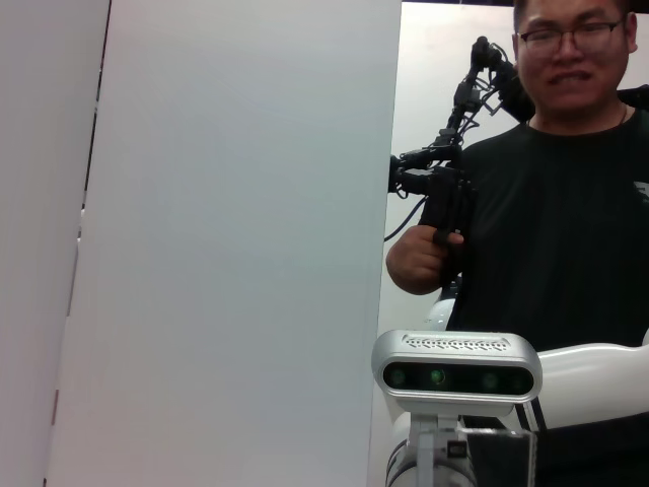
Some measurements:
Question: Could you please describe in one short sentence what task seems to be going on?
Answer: Someone seems to be operating a robot by holding a black jointed control device.

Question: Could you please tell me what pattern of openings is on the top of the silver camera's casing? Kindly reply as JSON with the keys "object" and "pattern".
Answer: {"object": "silver camera", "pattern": "rows of small vent slots"}

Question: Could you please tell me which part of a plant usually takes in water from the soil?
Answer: The roots

Question: camera to the person at (548, 203) distance pls
(in m) Leave out the unit.
Answer: 0.909

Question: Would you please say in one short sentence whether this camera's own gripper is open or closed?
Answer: I can't tell, because this camera's own gripper isn't clearly visible in the photo.

